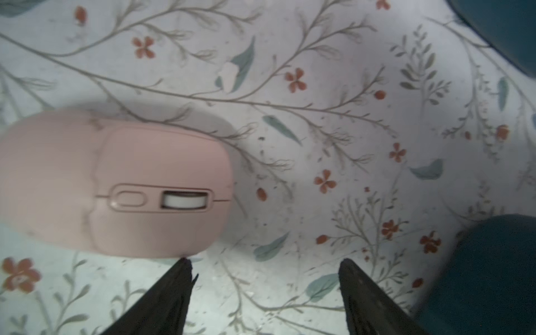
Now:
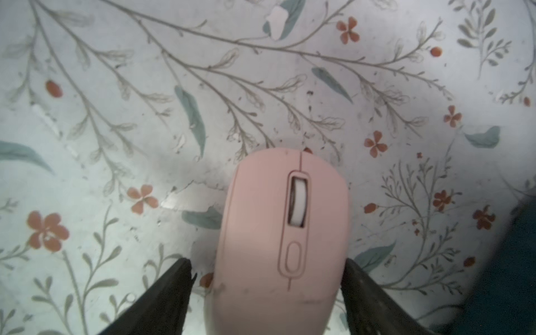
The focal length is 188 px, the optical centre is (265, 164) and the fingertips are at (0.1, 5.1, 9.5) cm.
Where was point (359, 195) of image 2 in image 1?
[310, 228]
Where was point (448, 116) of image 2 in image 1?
[393, 152]
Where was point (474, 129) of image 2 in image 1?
[418, 163]
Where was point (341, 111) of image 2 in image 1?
[291, 154]
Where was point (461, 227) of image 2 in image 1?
[408, 252]
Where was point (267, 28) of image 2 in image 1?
[219, 82]
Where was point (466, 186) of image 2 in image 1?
[412, 214]
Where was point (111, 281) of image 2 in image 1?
[82, 316]
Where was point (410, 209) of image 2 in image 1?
[359, 238]
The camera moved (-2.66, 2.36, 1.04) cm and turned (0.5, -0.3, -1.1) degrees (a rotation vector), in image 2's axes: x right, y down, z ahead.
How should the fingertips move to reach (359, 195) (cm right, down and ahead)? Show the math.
Same point in image 1: (310, 228)
Lens distortion: small
With the camera's turn undone = (310, 228) rotated by (-0.5, 0.3, 1.1) degrees = (310, 231)
Shift in x = 310 - 359 = -49 px
Pixels from centre = 310 - 265 = 45 px
Depth = (focal length · move right - pixels from centre · move ahead) / shift = (188 · (-2.66) - 45 · 1.04) / (-49) = (-500.08 - 46.8) / (-49) = -546.88 / (-49) = 11.2 cm
Right of the camera = (x - centre x) · depth / focal length = (359 - 265) · 11.2 / 188 = 5.6 cm
Down from the camera = (y - centre y) · depth / focal length = (195 - 164) · 11.2 / 188 = 1.8 cm
From the fingertips = (right, down, depth) - fingertips = (5.6, 1.8, 11.2) - (0.1, 5.1, 9.5) = (5.5, -3.3, 1.7) cm
If I closed now, would that point be between the fingertips? no
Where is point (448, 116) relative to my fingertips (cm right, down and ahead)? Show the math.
Same point in image 1: (393, 152)
Lens distortion: small
With the camera's turn undone = (393, 152) rotated by (-0.5, 0.3, 1.1) degrees = (395, 156)
Shift in x = 395 - 448 = -53 px
Pixels from centre = 395 - 265 = 130 px
Depth = (focal length · move right - pixels from centre · move ahead) / shift = (188 · (-2.66) - 130 · 1.04) / (-53) = (-500.08 - 135.2) / (-53) = -635.28 / (-53) = 12.0 cm
Right of the camera ≈ 11.7 cm
Down from the camera ≈ -2.9 cm
From the fingertips = (right, down, depth) - fingertips = (11.7, -2.9, 12.0) - (0.1, 5.1, 9.5) = (11.6, -8.0, 2.5) cm
If I closed now, would that point be between the fingertips? no
